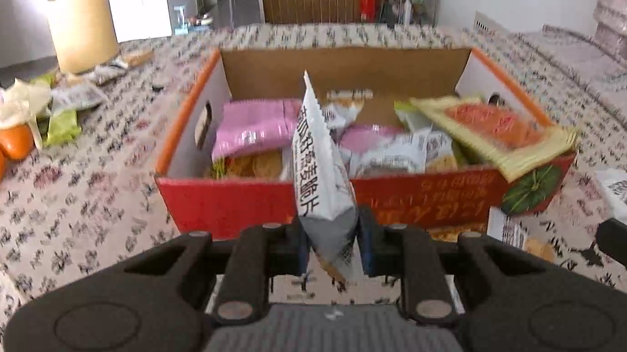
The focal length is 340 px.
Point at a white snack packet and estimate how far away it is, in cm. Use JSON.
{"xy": [404, 155], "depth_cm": 24.5}
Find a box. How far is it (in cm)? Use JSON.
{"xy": [222, 208], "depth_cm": 22.0}
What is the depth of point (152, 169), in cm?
30.9
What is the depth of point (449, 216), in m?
0.250
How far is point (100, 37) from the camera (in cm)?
51.6
